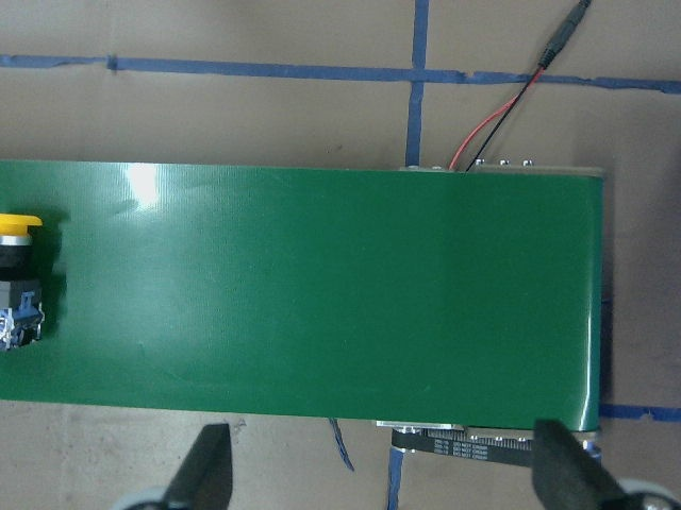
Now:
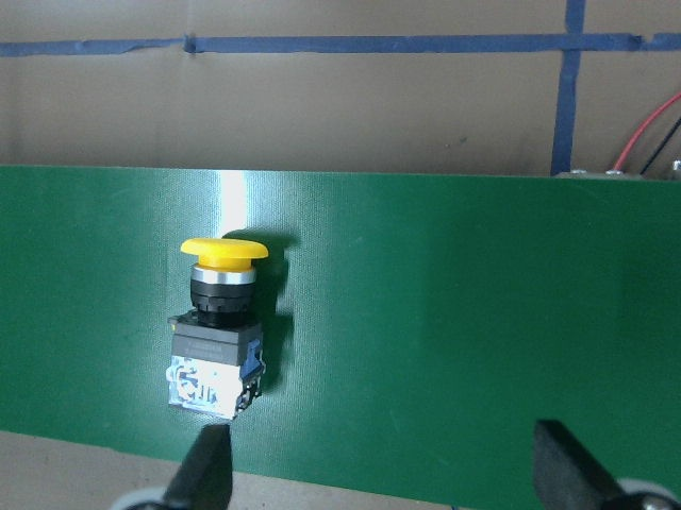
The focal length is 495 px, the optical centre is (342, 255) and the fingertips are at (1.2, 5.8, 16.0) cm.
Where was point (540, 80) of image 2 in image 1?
[395, 103]
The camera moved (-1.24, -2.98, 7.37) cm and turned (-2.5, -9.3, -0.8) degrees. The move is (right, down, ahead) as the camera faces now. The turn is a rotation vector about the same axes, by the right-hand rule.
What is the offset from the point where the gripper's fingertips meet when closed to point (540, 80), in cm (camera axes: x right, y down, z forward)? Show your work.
Match in image 1: (395, 103)
Lens distortion: small
With the camera's turn undone = (395, 103) rotated by (2.5, 9.3, 0.8) degrees = (482, 75)
Shift in x = 482 - 540 = -58 px
Pixels from centre = 482 - 342 = 140 px
Depth = (focal length · move right - pixels from centre · move ahead) / shift = (495 · (-1.24) - 140 · 7.37) / (-58) = (-613.8 - 1031.8) / (-58) = -1645.6 / (-58) = 28.4 cm
Right of the camera = (x - centre x) · depth / focal length = (540 - 342) · 28.4 / 495 = 11.4 cm
Down from the camera = (y - centre y) · depth / focal length = (80 - 255) · 28.4 / 495 = -10.0 cm
Offset = (right, down, depth) - fingertips = (11.4, -10.0, 28.4) - (1.2, 5.8, 16.0) = (10.2, -15.8, 12.4) cm
Would closing now pinch that exact spot? no
